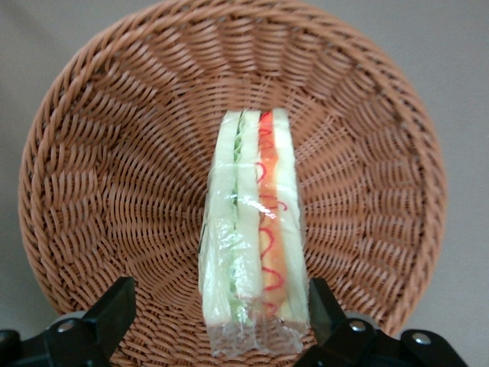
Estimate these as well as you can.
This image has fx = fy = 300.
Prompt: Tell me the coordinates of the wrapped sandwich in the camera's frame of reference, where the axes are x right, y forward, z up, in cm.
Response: (0.5, 15.3, -2.6)

